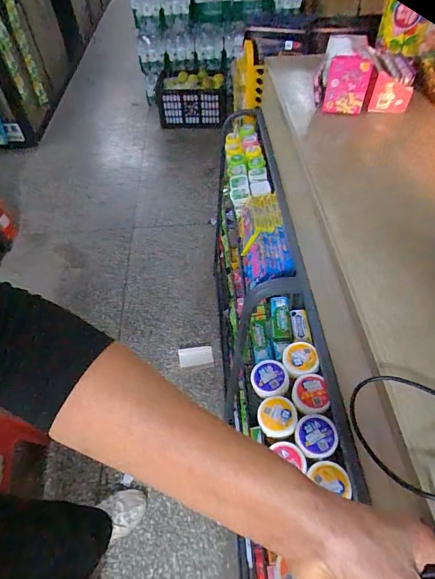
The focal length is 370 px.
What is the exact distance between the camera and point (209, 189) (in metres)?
1.918

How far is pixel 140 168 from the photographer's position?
6.934 ft

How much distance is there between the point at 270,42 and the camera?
35.77 inches

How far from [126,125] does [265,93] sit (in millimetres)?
1601

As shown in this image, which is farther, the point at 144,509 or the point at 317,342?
the point at 144,509

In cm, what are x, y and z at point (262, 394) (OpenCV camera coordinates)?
(6.5, 15.1, 52.8)

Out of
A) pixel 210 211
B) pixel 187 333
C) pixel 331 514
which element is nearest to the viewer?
pixel 331 514

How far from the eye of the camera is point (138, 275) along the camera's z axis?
1.676 meters

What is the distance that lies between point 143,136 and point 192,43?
2.050 ft

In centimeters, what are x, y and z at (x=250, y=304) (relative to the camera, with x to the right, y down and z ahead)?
(5.8, 2.6, 65.2)

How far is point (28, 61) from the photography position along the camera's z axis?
2114mm

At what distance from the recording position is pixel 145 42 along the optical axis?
2240 millimetres

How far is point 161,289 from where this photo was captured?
5.290 feet

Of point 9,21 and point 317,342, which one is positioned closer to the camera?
point 317,342

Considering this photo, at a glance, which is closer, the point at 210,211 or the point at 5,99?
the point at 210,211

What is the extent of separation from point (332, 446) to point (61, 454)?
1005 millimetres

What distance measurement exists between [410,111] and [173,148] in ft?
5.383

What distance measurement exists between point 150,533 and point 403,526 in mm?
1017

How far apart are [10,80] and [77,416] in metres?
2.467

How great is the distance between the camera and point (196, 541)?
1.019m

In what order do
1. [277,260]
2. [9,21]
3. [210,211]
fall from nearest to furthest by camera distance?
[277,260] < [210,211] < [9,21]

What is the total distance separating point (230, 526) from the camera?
24.4 centimetres

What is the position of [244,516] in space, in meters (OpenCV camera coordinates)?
(0.017, 0.147, 0.237)
